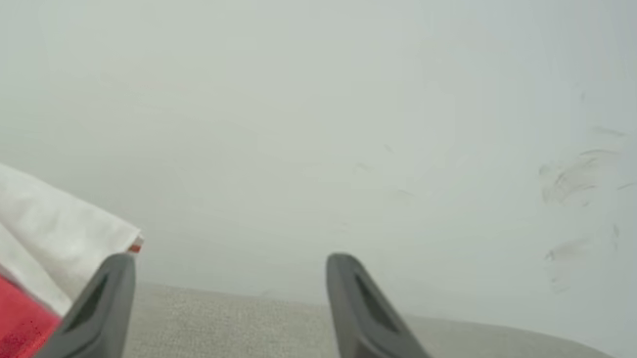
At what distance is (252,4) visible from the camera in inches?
21.00

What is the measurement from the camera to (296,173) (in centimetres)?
57.9

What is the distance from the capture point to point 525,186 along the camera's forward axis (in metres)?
0.61

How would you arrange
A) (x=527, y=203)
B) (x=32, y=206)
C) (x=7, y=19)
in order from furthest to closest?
(x=527, y=203), (x=7, y=19), (x=32, y=206)

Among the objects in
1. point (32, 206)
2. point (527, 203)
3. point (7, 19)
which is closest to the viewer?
point (32, 206)

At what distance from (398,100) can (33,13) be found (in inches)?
16.62

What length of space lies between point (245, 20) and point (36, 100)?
0.860 feet

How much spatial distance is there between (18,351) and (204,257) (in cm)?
46.4

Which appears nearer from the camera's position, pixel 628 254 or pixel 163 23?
pixel 163 23

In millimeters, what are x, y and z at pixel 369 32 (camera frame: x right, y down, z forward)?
(51, -156, 554)

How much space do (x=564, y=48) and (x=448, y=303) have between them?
317 millimetres

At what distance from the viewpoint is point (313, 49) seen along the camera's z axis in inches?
21.66

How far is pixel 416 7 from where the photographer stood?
554 mm

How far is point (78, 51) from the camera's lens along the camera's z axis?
521mm

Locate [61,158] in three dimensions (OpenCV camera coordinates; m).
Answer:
(-0.315, -0.028, 0.546)

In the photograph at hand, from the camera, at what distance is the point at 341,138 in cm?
57.4

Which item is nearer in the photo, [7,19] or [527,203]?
[7,19]

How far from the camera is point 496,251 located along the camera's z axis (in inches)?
24.66

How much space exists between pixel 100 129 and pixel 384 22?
0.34 m

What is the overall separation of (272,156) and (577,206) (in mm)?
365

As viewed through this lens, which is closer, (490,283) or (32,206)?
(32,206)

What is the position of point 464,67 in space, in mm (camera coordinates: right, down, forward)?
(153, -119, 573)

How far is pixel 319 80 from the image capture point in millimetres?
558
